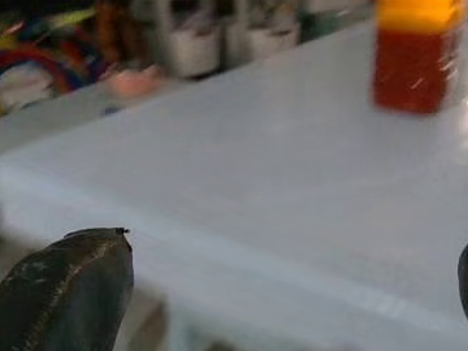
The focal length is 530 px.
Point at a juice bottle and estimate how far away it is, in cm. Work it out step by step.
Position in the image: (419, 7)
Opposite edges: (376, 8), (456, 16)
Apparent span = sqrt((456 - 376)**2 + (16 - 8)**2) = 80 px
Actual span ~ 5.7 cm
Depth = focal length * actual span / apparent span = 530 * 5.7 / 80 = 37.8 cm
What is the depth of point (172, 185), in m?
0.302
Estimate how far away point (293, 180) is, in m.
0.309
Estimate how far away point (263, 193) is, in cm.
29.3
